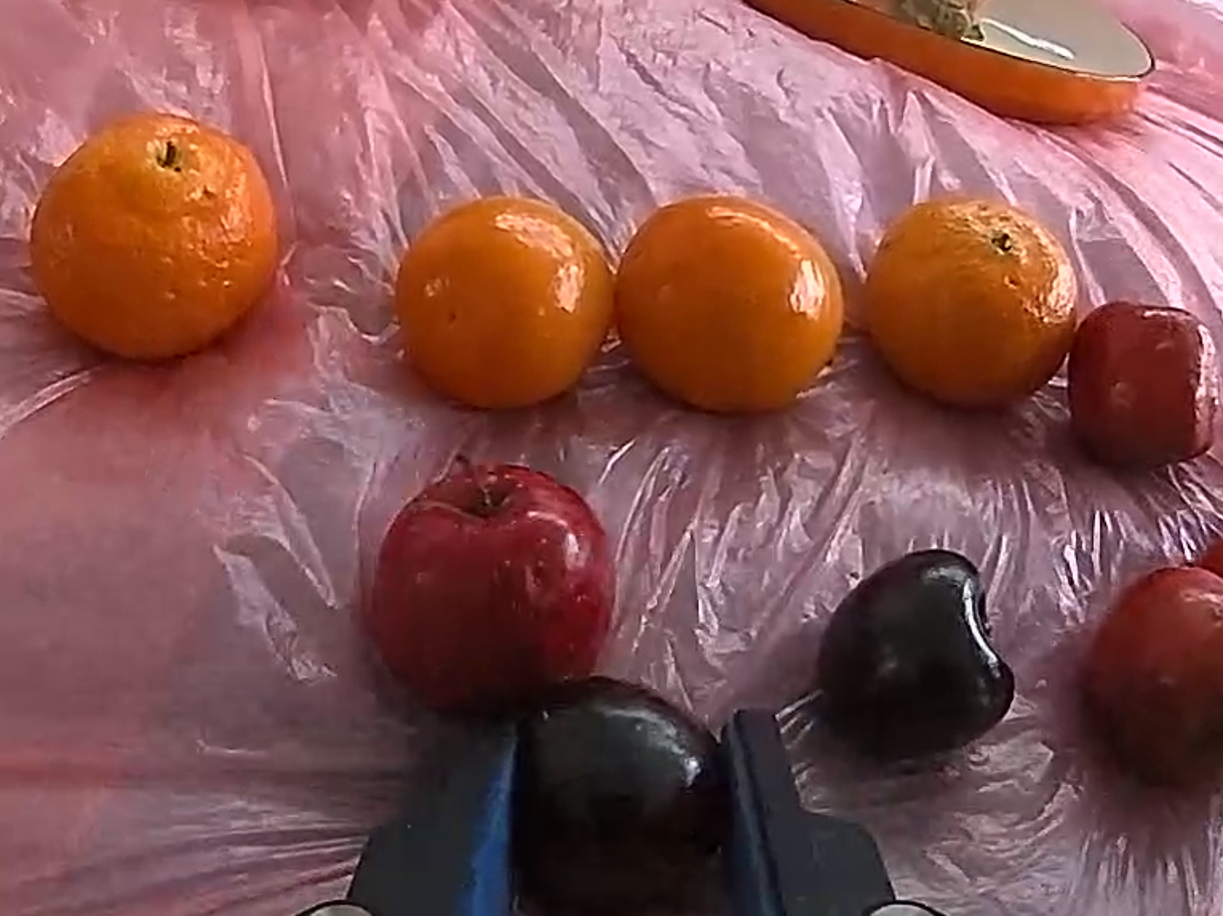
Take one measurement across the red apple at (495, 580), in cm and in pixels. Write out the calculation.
True size ≈ 3.2 cm
Edges: (362, 594), (612, 569)
Size in pixels = sqrt((612 - 362)^2 + (594 - 569)^2) = 251 px
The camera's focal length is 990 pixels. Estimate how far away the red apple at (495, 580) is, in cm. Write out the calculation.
Depth = focal length * true size / size in pixels = 990 * 3.2 / 251 = 12.6 cm
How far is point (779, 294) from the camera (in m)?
0.167
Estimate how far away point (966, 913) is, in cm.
11.5
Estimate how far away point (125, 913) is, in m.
0.094
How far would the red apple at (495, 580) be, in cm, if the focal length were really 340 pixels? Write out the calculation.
Depth = focal length * true size / size in pixels = 340 * 3.2 / 251 = 4.3 cm
